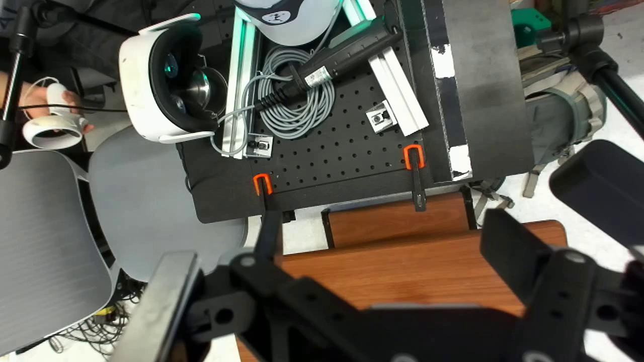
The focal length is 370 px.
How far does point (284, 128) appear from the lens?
25.56 inches

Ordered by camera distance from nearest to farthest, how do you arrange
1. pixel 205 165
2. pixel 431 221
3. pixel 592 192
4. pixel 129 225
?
1. pixel 592 192
2. pixel 205 165
3. pixel 129 225
4. pixel 431 221

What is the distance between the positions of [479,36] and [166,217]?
0.742m

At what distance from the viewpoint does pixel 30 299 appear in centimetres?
85.1

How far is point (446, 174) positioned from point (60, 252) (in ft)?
2.948

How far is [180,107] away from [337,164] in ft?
0.936

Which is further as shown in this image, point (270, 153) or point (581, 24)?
point (270, 153)

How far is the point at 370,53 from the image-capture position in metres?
0.550

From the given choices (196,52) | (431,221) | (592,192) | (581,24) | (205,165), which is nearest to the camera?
(592,192)

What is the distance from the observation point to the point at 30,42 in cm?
57.8

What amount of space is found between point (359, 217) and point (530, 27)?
0.602m

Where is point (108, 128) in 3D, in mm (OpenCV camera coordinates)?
(-730, -182, 1257)

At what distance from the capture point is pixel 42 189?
0.863 m

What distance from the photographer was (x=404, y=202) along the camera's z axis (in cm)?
102.8

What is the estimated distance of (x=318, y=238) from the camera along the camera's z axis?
4.092 feet

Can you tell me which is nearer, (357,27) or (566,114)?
(357,27)

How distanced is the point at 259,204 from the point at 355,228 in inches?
16.43

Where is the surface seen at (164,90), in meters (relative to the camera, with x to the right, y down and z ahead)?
(-0.233, -0.135, 0.542)

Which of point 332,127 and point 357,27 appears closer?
point 357,27

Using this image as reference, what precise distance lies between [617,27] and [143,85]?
1110mm

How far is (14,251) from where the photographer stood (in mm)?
828

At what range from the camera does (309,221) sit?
125.8 cm

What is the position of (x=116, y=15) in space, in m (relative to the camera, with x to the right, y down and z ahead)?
(-0.402, -0.326, 0.720)
